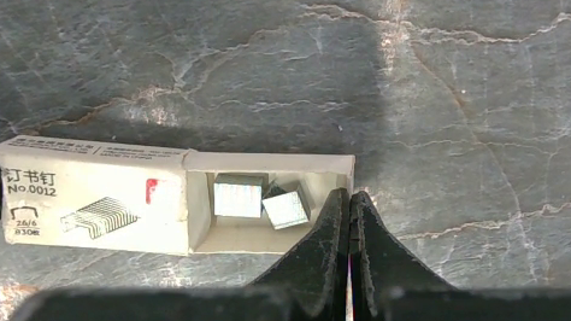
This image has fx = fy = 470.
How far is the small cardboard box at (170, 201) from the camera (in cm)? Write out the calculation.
Physical span ≈ 3.2 cm
Edges: (168, 253), (174, 148)
Span in pixels = √((174 - 168)² + (253 - 148)²) = 105 px
Distance from the camera = focal length × physical span / span in pixels = 470 × 3.2 / 105 = 14.3 cm
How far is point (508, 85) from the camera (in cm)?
15.2
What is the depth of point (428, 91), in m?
0.150
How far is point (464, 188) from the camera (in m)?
0.165
